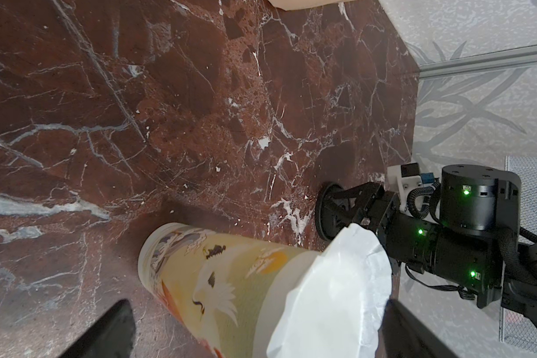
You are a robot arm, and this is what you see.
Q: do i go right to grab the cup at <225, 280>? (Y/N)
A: N
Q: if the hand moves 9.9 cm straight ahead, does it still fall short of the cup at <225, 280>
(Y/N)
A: N
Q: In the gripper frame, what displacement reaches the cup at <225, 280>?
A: left by 1.9 cm, down by 5.7 cm, forward by 6.0 cm
